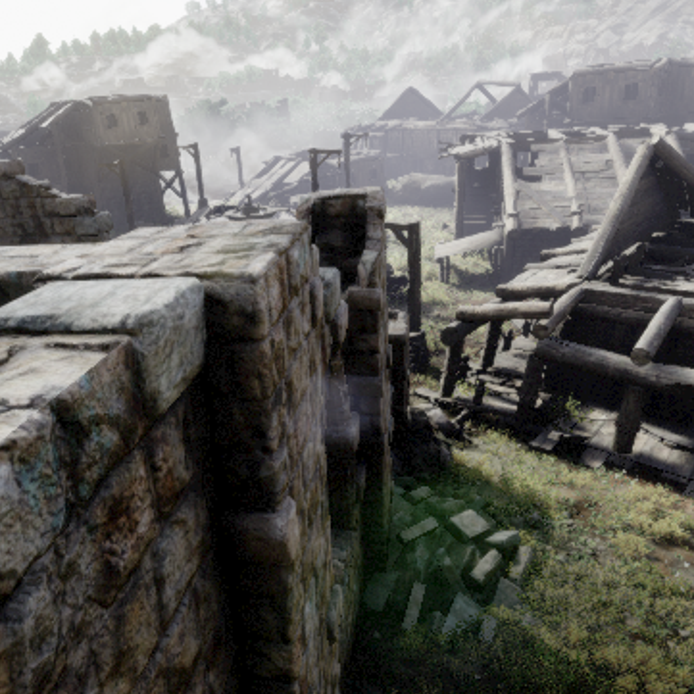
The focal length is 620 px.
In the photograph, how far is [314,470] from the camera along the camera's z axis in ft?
14.3

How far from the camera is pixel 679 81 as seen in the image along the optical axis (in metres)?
38.3

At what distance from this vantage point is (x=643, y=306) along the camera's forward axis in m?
16.1

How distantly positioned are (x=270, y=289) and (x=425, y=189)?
46.0m

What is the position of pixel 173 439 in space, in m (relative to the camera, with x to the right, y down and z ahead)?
(-0.81, 0.43, 2.80)

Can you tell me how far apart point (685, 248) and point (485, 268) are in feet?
34.8

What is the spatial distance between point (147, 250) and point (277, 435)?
4.40 ft

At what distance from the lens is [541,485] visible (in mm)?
13212

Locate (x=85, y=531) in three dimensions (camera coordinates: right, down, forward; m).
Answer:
(-0.93, 0.65, 2.11)

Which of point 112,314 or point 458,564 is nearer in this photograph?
point 112,314

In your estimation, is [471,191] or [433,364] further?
[471,191]

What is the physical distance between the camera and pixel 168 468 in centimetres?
275

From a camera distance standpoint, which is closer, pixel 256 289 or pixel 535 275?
pixel 256 289

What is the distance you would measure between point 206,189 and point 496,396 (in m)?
56.3

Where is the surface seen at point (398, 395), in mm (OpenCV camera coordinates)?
(1115, 1071, 14326)

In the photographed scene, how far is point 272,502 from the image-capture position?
342cm

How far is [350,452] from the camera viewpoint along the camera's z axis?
8320 millimetres

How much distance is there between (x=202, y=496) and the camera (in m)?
3.17

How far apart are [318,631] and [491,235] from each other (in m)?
27.2

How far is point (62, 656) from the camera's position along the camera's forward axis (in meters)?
2.00

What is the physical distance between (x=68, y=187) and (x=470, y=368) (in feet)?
131

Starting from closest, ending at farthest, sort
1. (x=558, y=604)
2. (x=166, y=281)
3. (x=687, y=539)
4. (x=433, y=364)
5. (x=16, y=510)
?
(x=16, y=510)
(x=166, y=281)
(x=558, y=604)
(x=687, y=539)
(x=433, y=364)

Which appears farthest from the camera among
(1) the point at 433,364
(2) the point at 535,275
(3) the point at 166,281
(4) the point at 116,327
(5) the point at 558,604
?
(1) the point at 433,364
